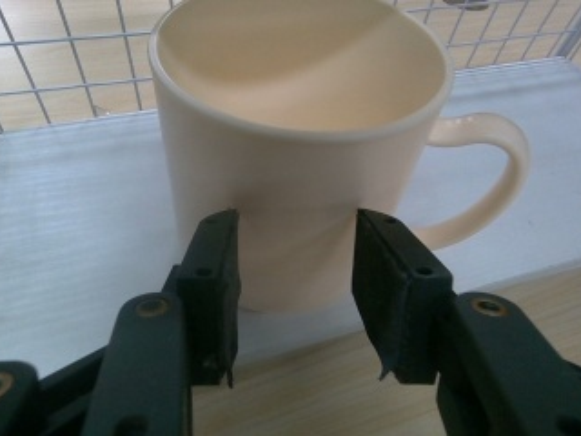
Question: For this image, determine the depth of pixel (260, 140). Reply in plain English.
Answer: I'd say 3.1 inches.

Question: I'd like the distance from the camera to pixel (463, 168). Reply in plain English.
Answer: 8.8 inches from the camera.

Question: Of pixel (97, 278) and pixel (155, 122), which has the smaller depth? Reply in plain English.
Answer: Looks like pixel (97, 278).

